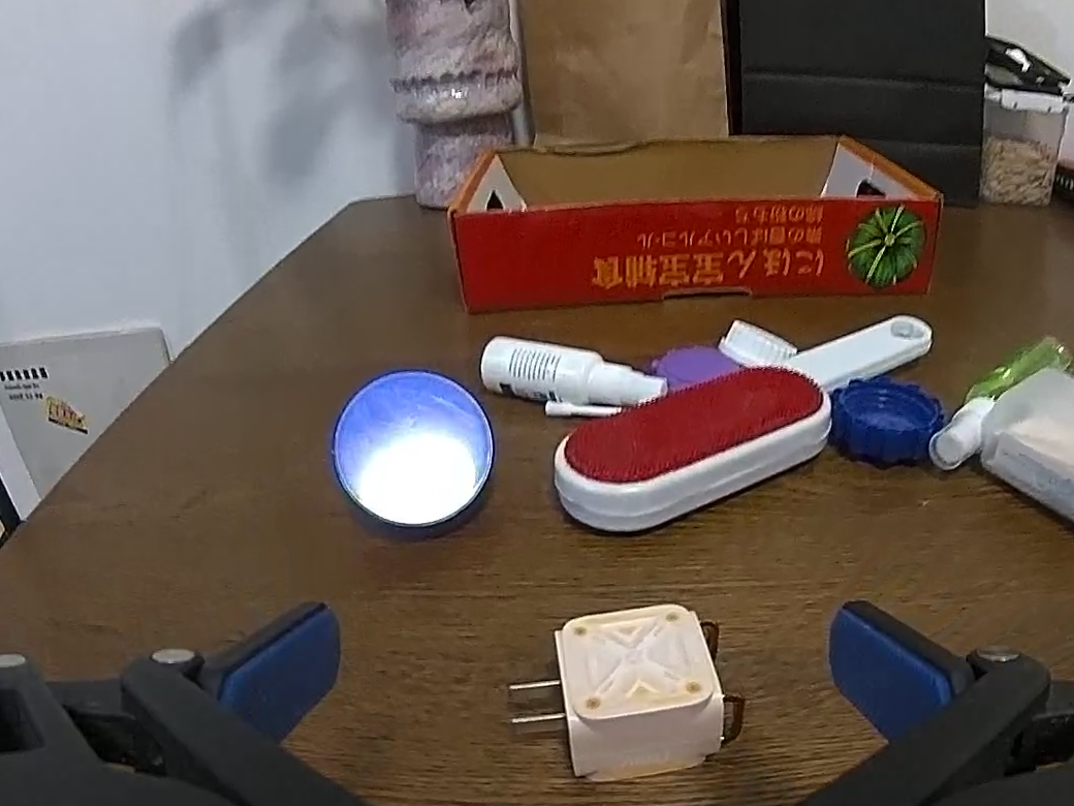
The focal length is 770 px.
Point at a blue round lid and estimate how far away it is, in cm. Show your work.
Position in the image: (410, 440)
Edges: (333, 450), (493, 450)
Size in the image = 493 - 333 = 160 px
Real size ≈ 6.5 cm
Depth = focal length * real size / size in the image = 770 * 6.5 / 160 = 31.3 cm
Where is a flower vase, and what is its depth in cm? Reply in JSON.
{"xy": [455, 81], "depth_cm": 67.7}
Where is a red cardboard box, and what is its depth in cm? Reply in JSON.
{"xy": [748, 212], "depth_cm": 46.9}
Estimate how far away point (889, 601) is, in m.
0.258
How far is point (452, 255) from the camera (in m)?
0.617
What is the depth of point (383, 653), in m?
0.254
